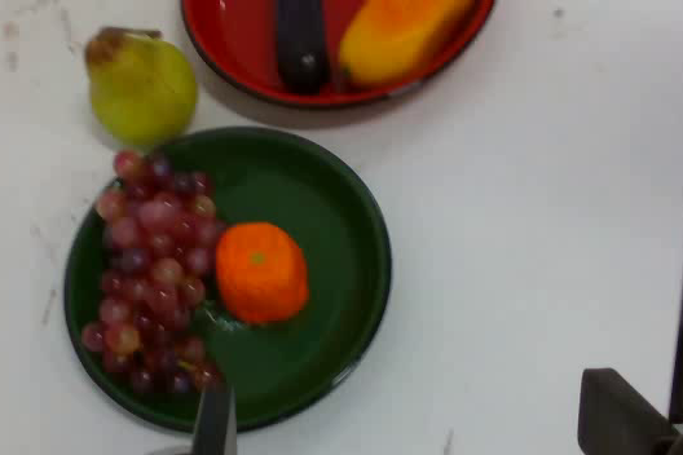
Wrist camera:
Query: Which thirds line could the red plate near 230,31 reach without crossing the centre of the frame: left or right?
Result: left
Query: Which vertical edge of the picture, right or left, is nearest to the pear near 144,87?
Result: left
Query: Which way must the camera pan, left or right, for the pear to arrive at the middle of the frame?
Result: left
